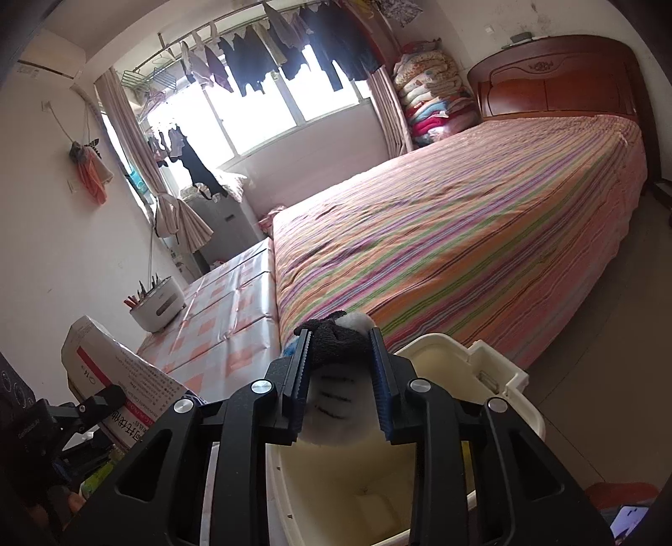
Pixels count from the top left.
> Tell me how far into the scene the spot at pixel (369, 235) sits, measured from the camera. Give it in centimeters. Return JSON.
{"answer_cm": 54.7}
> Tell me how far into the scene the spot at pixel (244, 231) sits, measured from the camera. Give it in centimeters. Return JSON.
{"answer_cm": 216.6}
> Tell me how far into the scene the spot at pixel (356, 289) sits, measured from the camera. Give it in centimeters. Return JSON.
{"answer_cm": 40.5}
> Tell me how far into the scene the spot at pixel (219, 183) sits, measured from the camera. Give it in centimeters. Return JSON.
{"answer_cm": 179.1}
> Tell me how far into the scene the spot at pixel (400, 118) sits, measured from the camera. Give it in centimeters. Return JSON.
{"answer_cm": 234.3}
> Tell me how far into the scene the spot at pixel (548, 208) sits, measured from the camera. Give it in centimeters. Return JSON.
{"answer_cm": 37.1}
